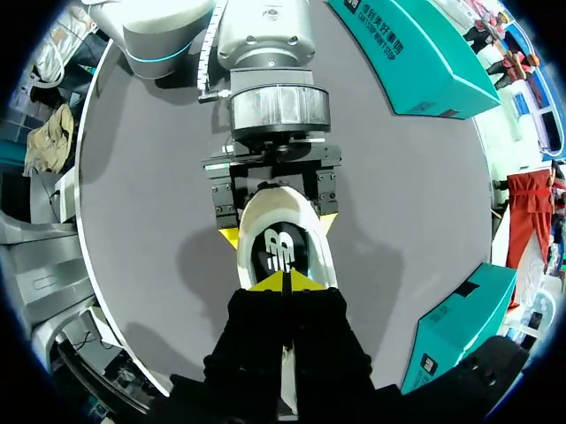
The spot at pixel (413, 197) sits 25 cm from the camera.
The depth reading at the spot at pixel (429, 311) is 26 cm.
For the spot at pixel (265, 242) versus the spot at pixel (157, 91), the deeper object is the spot at pixel (157, 91).
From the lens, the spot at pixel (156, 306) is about 21 cm away.
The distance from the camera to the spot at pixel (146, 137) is 22 cm.
